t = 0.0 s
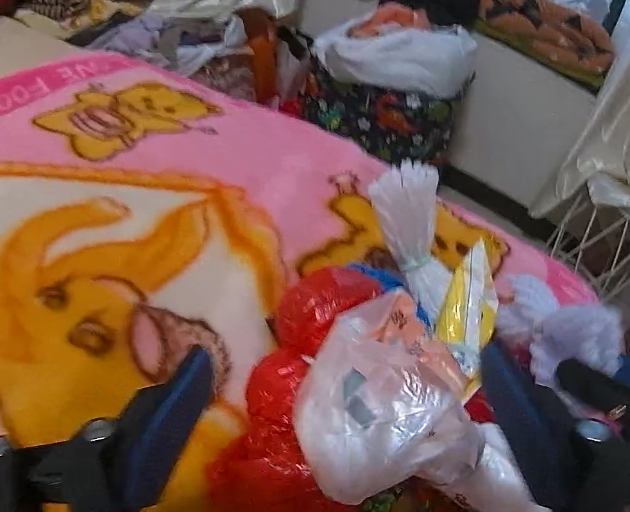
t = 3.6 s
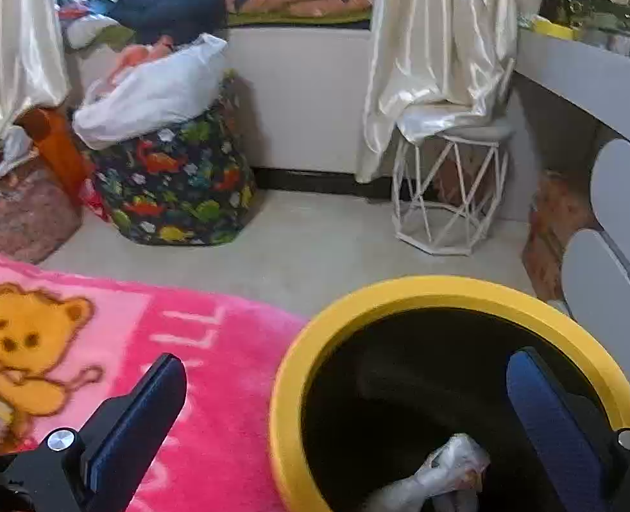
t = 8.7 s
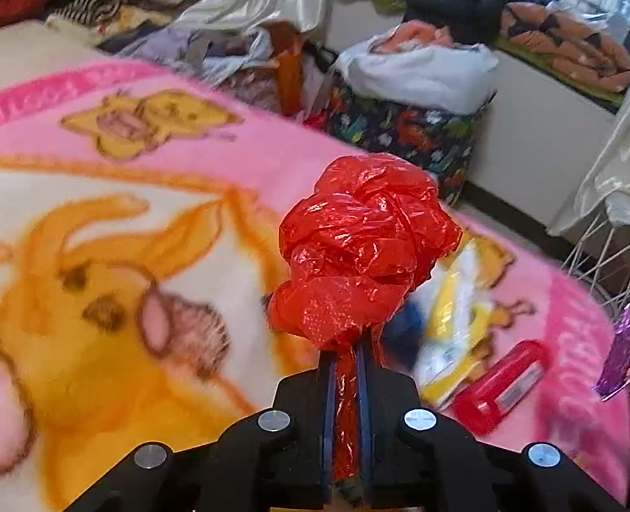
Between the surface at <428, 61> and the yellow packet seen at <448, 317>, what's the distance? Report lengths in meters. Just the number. 0.973
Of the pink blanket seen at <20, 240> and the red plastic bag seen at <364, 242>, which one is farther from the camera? pink blanket
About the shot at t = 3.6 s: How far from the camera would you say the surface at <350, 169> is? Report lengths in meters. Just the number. 1.455
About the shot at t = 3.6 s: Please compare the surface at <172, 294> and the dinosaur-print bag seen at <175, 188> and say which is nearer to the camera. surface at <172, 294>
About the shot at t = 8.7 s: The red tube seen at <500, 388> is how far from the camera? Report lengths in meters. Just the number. 0.223
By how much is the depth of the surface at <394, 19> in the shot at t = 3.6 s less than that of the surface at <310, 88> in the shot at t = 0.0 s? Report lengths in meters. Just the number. 0.187
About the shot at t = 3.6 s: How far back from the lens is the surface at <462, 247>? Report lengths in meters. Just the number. 1.244
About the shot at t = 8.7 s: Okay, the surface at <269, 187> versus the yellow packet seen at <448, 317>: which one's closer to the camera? yellow packet seen at <448, 317>
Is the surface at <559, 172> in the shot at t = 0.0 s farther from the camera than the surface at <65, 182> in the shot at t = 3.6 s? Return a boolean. false
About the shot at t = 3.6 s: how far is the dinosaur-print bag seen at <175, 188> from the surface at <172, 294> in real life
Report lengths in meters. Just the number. 0.814
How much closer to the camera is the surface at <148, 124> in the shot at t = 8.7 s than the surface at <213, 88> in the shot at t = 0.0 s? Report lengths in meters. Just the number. 0.730
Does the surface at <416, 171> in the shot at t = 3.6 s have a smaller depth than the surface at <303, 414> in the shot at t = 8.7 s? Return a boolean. false
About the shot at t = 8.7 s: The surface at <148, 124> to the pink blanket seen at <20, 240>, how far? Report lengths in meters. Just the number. 0.237
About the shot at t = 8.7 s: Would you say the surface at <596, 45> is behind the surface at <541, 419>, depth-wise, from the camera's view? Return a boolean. true
